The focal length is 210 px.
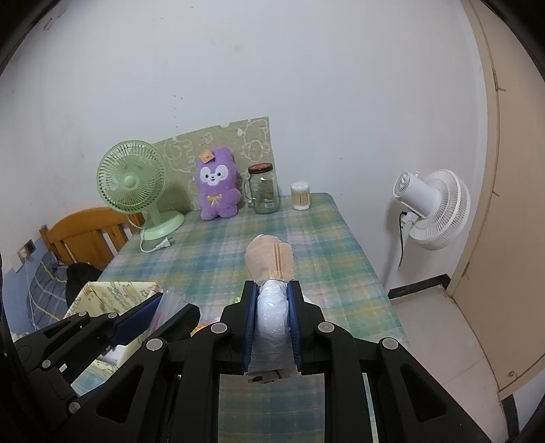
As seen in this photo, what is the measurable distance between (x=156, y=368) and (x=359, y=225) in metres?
0.840

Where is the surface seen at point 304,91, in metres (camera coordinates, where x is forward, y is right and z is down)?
(0.536, 0.105, -0.442)

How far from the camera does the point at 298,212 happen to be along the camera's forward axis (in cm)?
60.7

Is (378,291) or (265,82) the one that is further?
(265,82)

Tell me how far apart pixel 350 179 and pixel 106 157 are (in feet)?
2.553

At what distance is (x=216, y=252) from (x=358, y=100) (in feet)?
2.101

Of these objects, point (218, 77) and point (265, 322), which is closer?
point (265, 322)

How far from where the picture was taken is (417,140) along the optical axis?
59.6 cm

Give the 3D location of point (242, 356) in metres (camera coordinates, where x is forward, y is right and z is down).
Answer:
(0.068, -0.010, 0.045)

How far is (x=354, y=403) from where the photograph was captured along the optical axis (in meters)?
0.040

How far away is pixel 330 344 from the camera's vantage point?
0.069 metres

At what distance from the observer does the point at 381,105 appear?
21.38 inches

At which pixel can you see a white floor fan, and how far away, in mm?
(433, 208), 518 mm

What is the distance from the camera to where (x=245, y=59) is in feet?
1.550

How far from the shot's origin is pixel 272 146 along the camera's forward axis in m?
0.634

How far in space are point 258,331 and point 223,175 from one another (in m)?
0.573

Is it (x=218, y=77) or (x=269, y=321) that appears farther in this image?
(x=218, y=77)

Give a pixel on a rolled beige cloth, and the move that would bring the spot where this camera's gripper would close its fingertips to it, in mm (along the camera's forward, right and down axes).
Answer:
(269, 257), offset (-6, -2, -23)

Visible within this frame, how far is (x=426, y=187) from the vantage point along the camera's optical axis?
0.512 metres
